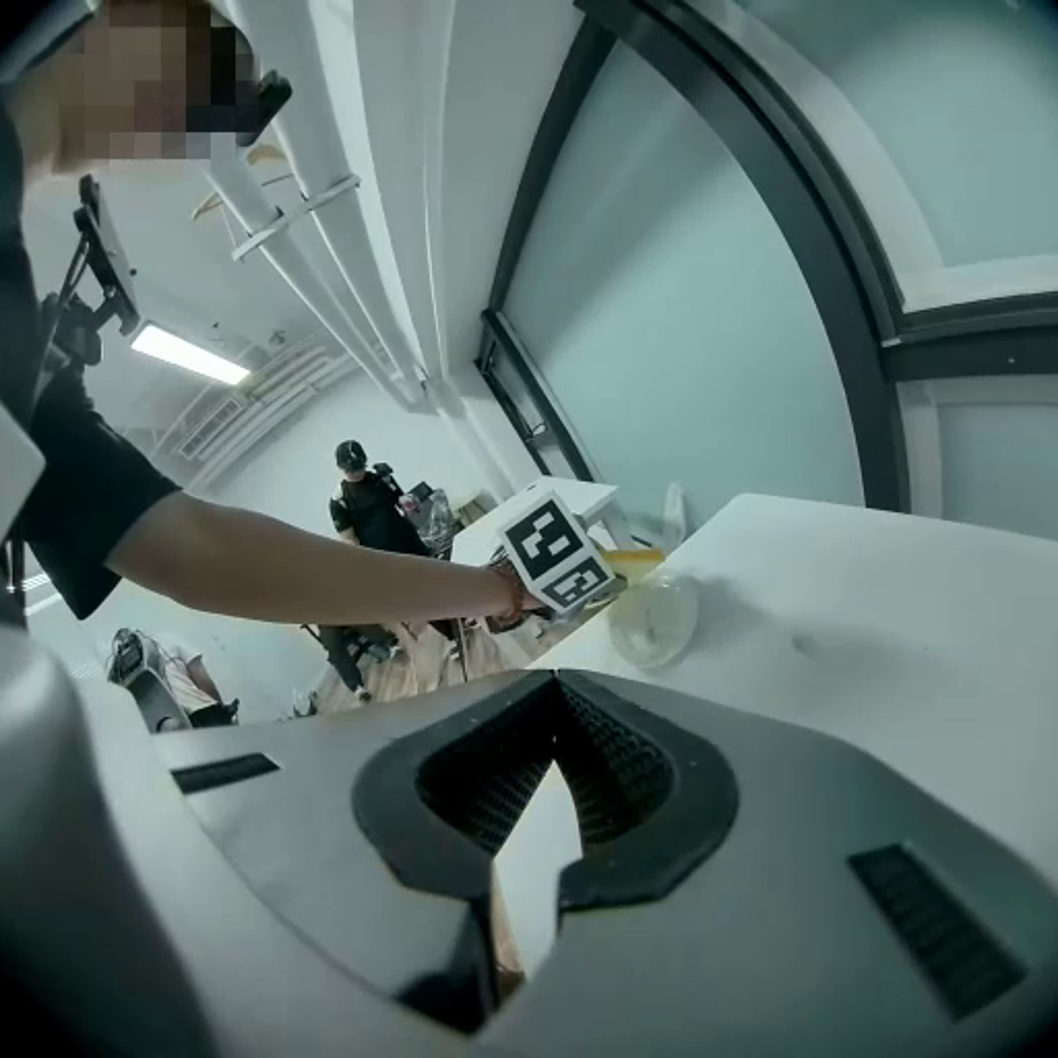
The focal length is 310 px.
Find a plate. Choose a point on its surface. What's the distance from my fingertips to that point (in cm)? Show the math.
Where the fingertips would meet: pixel (534, 670), depth: about 10.7 cm
Plate: pixel (656, 618), depth: about 39.0 cm
Ahead = object depth - fingertip depth = 39.0 - 10.7 = 28.3 cm
Right of the fingertips: about 14.1 cm
Down from the fingertips: about 7.2 cm
Straight-line distance = sqrt(ahead^2 + right^2 + down^2) = sqrt(28.3^2 + 14.1^2 + 7.2^2) = 32.4 cm
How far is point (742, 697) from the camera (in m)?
0.244
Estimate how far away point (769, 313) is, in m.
0.515
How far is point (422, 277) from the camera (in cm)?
127.9
